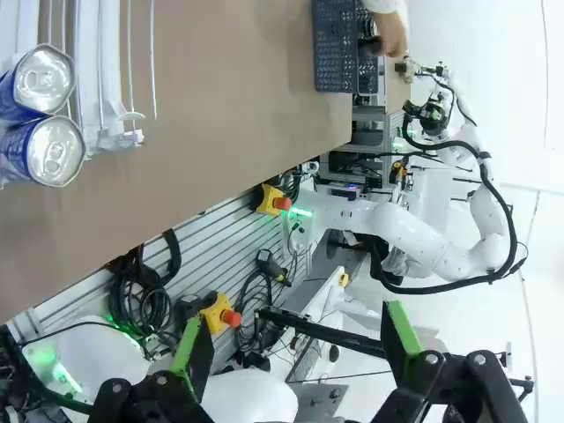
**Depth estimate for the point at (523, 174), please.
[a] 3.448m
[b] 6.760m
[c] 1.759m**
[a] 3.448m

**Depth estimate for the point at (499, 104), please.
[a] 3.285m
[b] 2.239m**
[a] 3.285m

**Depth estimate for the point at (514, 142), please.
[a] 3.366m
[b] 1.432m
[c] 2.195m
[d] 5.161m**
[a] 3.366m

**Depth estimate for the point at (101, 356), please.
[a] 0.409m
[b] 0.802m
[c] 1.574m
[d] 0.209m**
[a] 0.409m

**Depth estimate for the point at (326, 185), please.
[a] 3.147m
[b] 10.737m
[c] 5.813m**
[a] 3.147m

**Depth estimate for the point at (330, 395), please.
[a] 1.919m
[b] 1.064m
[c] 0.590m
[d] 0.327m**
[b] 1.064m

